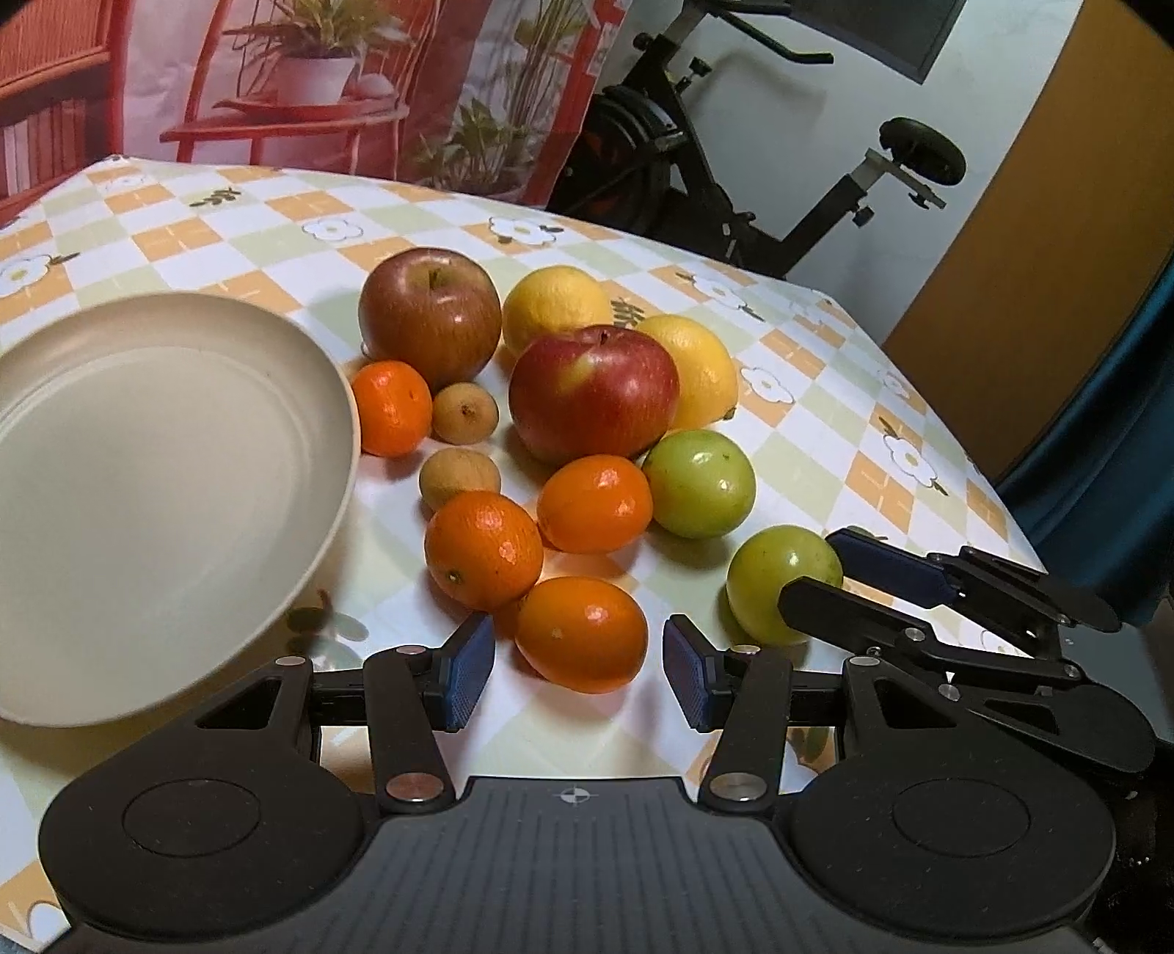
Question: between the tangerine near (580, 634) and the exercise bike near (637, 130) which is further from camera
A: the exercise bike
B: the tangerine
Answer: A: the exercise bike

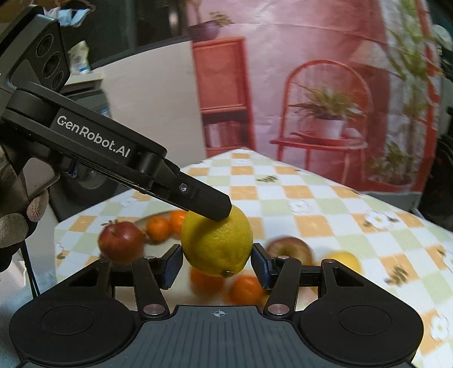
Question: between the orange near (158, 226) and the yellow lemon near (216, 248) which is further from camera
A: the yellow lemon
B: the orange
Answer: B: the orange

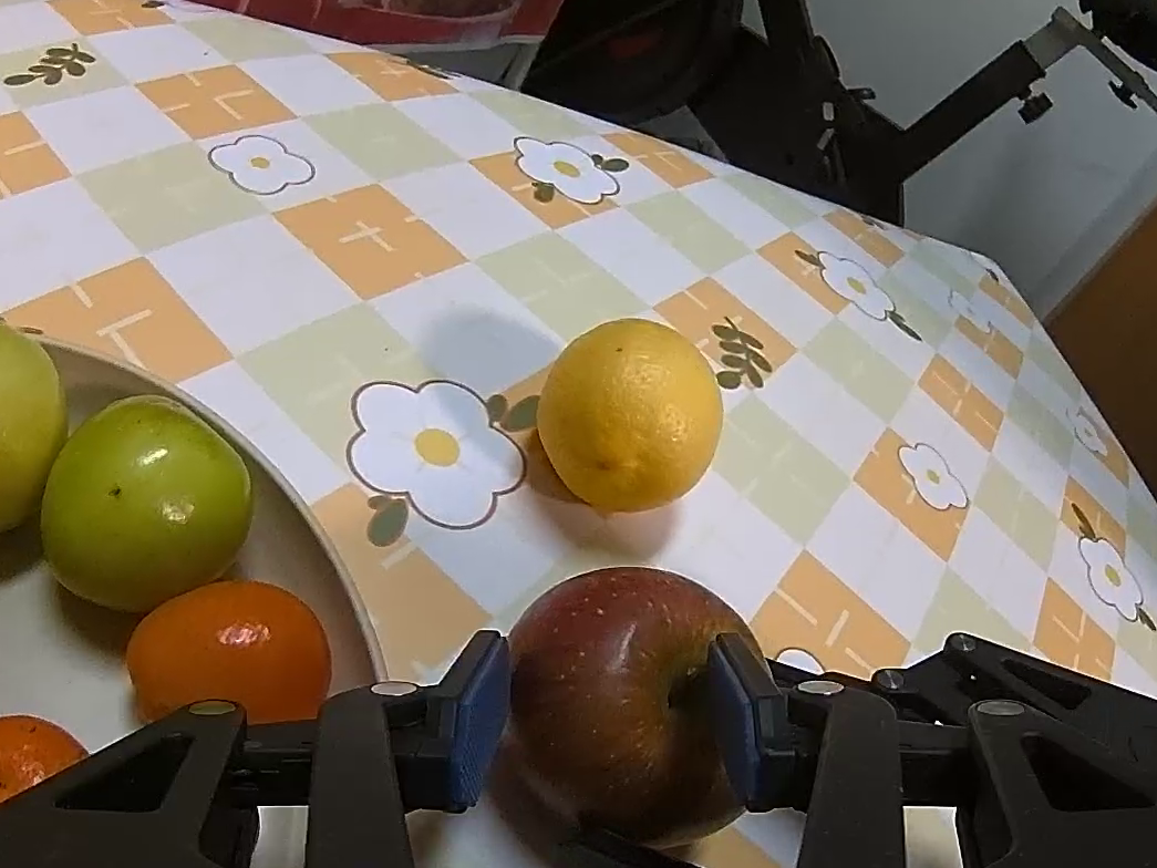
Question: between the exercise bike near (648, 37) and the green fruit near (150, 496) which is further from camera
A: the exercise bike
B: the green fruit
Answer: A: the exercise bike

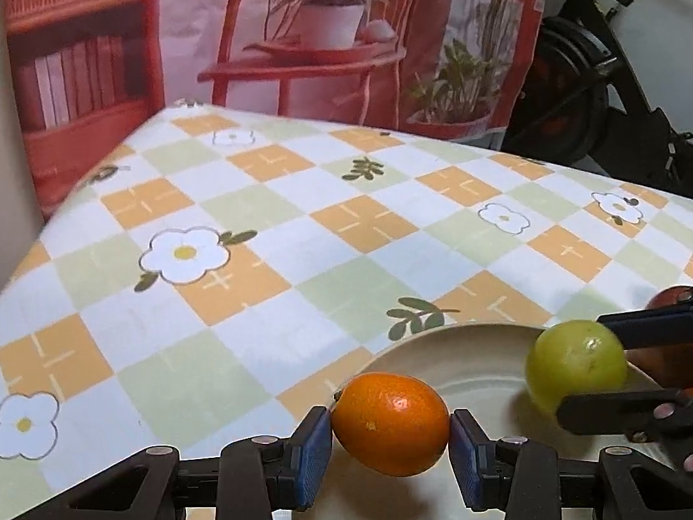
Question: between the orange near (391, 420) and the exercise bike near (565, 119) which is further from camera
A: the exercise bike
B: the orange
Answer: A: the exercise bike

